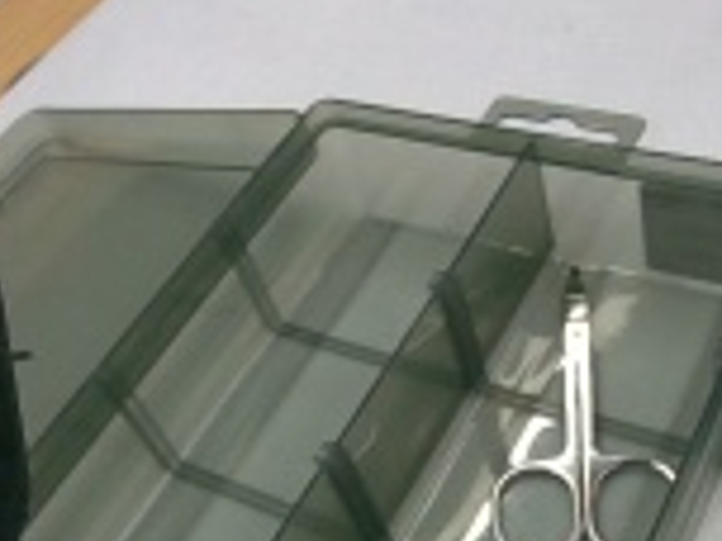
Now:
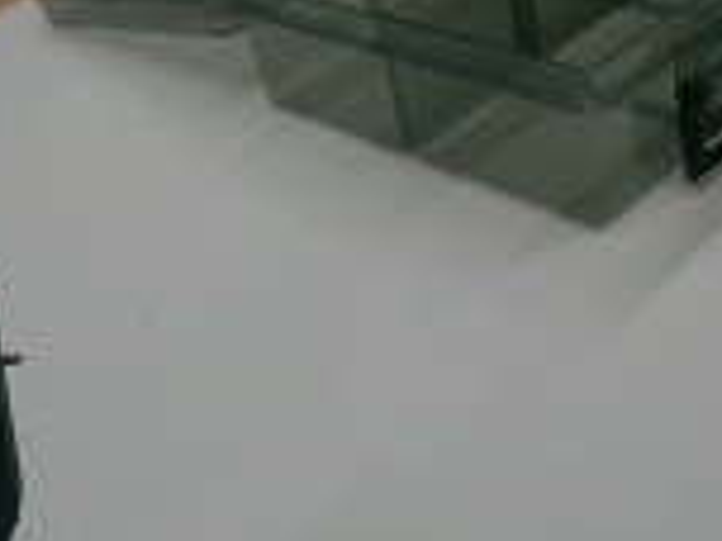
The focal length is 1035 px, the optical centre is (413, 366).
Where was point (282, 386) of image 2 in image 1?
out of view
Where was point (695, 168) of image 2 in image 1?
out of view
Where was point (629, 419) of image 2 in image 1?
out of view
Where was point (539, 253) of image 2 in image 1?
out of view
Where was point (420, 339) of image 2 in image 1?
out of view
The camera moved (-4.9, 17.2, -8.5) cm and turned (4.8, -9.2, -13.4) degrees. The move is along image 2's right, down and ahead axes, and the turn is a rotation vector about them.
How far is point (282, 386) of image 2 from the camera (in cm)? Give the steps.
Same point in image 1: out of view, so can't triangulate
Estimated depth ≈ 21.8 cm
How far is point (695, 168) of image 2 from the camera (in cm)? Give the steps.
Same point in image 1: out of view, so can't triangulate
Estimated depth ≈ 23.5 cm
